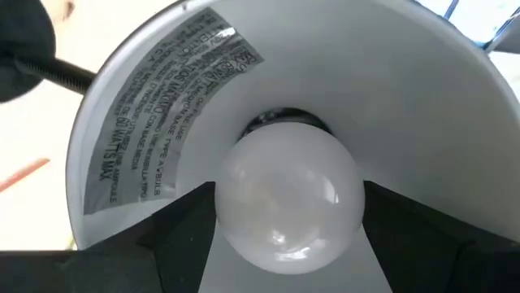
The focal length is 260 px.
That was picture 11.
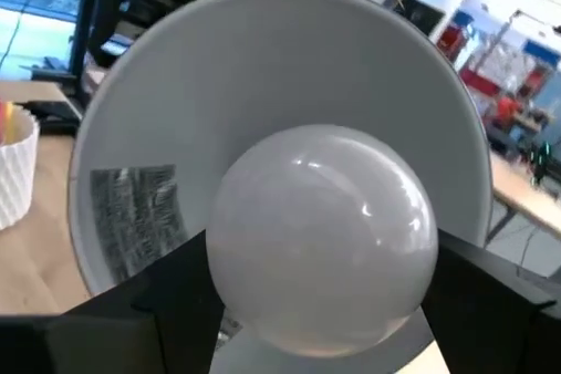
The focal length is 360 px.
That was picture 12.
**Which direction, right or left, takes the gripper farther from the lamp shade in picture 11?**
right

